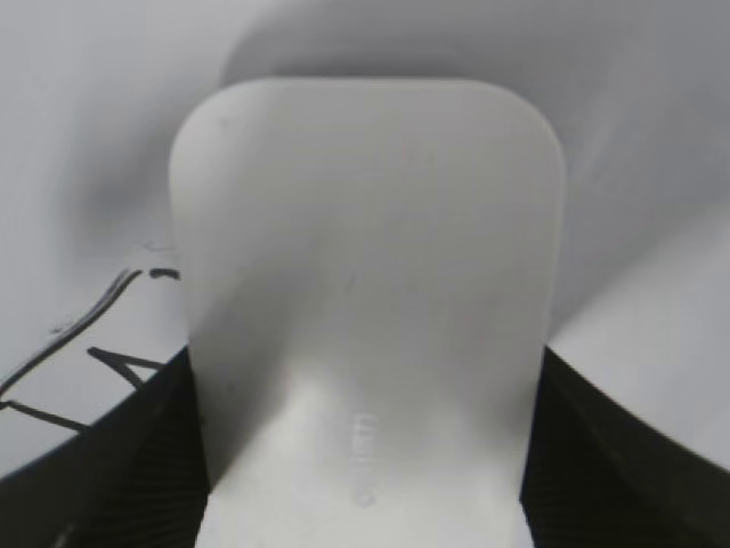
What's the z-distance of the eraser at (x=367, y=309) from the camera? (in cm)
9.5
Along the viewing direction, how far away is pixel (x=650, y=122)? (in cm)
11.1
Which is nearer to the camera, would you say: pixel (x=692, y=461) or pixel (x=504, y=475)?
pixel (x=692, y=461)
